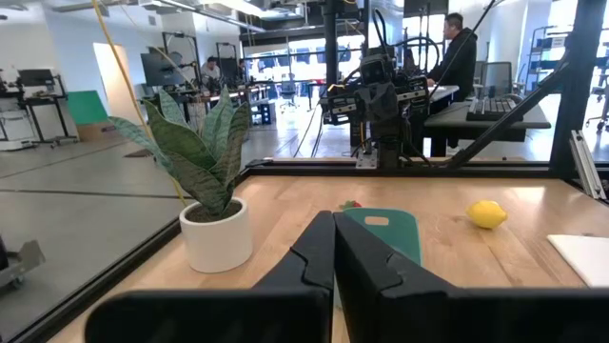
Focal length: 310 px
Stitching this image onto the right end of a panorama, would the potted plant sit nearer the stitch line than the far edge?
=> yes
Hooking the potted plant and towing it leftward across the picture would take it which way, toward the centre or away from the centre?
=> away from the centre
